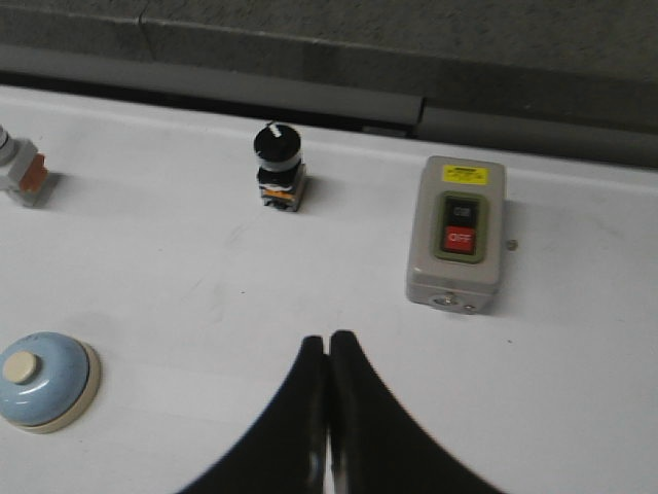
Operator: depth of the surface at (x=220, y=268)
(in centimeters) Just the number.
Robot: 38.8
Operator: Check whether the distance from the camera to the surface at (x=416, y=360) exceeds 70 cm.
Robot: nope
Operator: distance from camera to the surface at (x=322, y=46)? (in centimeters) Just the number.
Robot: 37.3
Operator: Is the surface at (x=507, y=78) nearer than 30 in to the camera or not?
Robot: yep
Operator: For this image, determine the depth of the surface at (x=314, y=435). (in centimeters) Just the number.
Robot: 7.4
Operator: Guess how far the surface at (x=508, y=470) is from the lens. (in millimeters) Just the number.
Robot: 311
